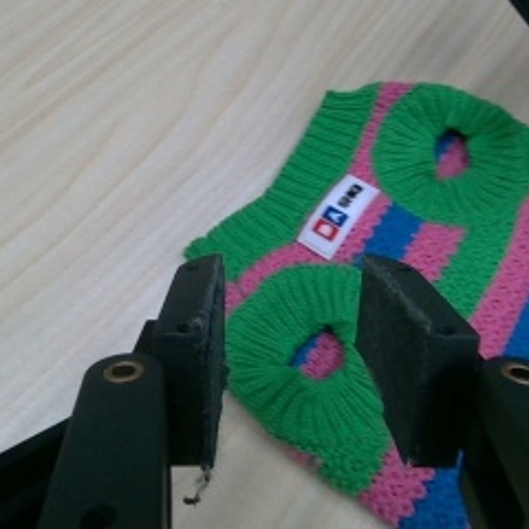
[request] how wide the white label seen at (340, 210) is?
[reply] approximately 0.015 m
[request] What is the distance between the camera and the garment seen at (424, 181)?
[reply] approximately 0.191 m
